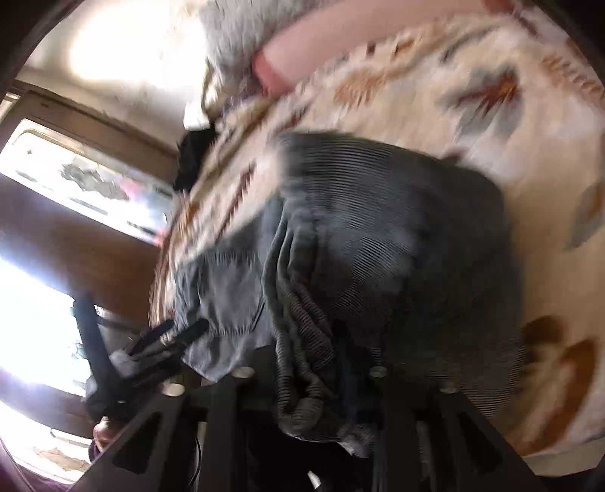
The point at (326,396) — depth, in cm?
8.3 cm.
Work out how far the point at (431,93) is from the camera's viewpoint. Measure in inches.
7.7 in.
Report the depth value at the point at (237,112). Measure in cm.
62.8 cm.
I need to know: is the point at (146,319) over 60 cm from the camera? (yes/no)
Yes.
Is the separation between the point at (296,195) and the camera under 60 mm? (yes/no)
No.
